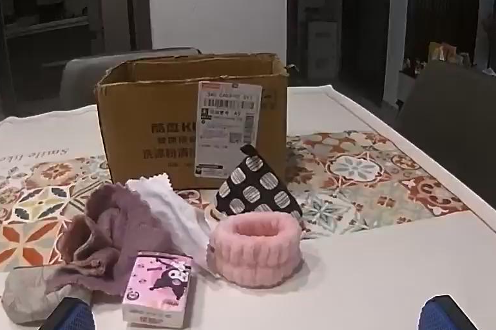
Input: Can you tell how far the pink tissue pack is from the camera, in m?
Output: approx. 0.316 meters
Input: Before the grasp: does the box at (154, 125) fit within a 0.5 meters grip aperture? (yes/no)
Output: yes
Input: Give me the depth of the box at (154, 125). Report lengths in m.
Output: approx. 0.460 meters
